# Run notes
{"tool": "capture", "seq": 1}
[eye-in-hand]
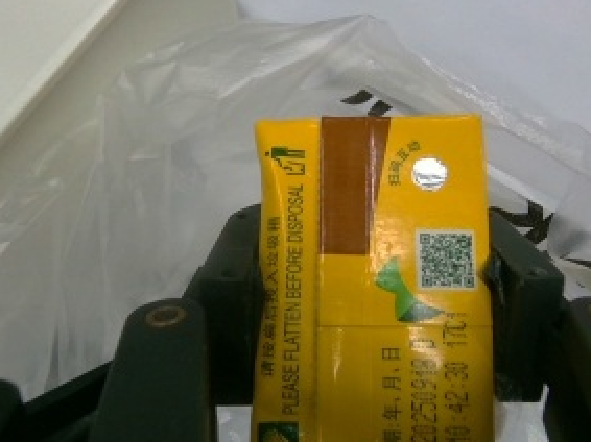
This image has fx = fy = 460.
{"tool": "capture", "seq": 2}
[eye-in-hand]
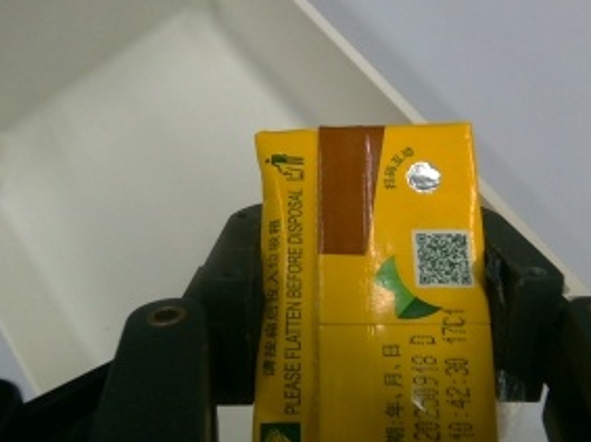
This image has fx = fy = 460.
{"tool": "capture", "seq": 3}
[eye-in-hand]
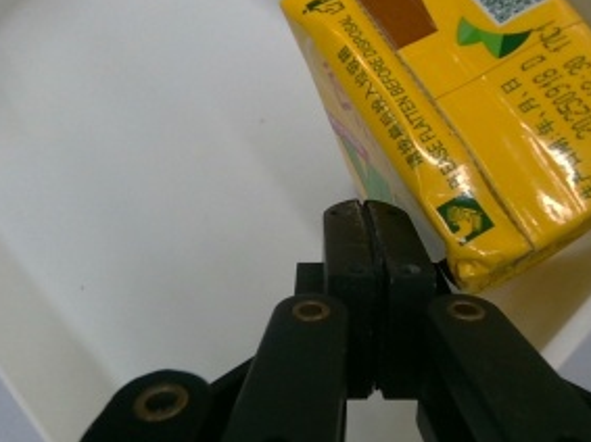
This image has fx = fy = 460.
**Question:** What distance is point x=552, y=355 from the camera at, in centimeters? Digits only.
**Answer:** 8.5

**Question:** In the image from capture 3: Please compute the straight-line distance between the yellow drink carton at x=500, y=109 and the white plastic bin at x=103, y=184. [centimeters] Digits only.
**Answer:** 18.2

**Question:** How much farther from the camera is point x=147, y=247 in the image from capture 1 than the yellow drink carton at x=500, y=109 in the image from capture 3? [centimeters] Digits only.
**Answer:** 9.9

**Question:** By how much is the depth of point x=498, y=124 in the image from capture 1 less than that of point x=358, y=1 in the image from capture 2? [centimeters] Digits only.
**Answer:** 15.4

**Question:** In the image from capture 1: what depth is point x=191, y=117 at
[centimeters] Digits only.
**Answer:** 15.1

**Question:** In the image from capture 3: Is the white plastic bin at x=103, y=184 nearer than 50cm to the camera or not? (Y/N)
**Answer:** Y

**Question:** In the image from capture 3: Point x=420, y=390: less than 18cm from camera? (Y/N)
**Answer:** Y

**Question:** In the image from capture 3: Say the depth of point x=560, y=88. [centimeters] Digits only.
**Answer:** 9.1

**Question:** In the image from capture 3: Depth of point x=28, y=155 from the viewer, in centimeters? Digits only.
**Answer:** 23.4

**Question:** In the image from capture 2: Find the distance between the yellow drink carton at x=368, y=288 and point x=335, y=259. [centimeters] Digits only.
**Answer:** 0.8

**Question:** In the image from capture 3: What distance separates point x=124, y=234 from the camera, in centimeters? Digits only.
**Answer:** 21.1

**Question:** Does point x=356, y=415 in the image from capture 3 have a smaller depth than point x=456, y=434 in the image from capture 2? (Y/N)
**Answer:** N

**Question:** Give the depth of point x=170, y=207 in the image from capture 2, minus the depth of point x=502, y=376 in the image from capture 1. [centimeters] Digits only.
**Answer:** 19.2

